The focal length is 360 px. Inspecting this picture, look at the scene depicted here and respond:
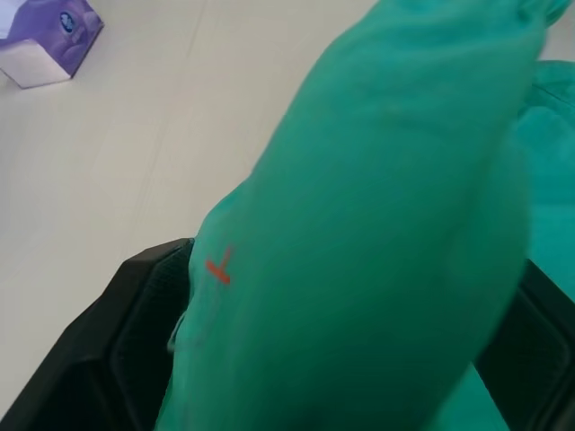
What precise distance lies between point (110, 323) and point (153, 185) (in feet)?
0.86

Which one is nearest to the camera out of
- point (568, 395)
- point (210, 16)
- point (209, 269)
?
point (568, 395)

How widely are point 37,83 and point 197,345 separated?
552mm

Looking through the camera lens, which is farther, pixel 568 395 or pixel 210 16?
pixel 210 16

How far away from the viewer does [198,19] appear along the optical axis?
43.8cm

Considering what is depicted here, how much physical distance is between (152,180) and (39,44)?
0.28m

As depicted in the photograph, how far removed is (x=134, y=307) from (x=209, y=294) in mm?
17

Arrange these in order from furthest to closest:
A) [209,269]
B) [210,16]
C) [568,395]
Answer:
1. [210,16]
2. [209,269]
3. [568,395]

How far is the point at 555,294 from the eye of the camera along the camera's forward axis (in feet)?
0.22

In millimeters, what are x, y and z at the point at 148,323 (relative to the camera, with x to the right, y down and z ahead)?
(-27, 21, 68)

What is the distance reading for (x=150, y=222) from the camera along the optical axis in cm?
28.4

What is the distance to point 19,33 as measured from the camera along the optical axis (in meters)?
0.42

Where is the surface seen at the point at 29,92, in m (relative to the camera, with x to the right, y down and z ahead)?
(-0.350, -0.169, 0.474)

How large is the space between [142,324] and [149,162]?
28.5 cm

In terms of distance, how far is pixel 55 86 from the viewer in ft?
1.51

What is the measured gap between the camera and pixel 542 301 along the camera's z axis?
6.4 cm

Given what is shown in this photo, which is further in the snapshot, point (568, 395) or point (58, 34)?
point (58, 34)

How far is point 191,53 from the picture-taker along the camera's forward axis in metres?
0.40

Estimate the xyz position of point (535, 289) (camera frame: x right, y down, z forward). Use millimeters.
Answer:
(48, 14, 67)

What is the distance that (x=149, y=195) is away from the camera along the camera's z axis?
0.985ft

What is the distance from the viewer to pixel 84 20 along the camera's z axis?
19.17 inches

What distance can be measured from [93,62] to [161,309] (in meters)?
0.51
